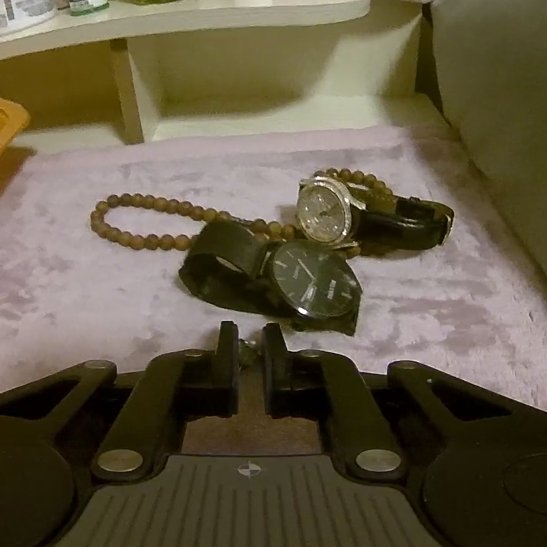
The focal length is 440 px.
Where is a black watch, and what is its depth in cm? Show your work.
Location: (303, 282)
Edges: (186, 254), (360, 298)
Size in the image = sqrt((360 - 186)**2 + (298 - 254)**2) = 179 px
Physical size ~ 7.8 cm
Distance from the camera = focal length * physical size / size in the image = 440 * 7.8 / 179 = 19.2 cm
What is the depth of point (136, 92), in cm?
29.9
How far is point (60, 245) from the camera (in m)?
0.237
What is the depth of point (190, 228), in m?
0.244
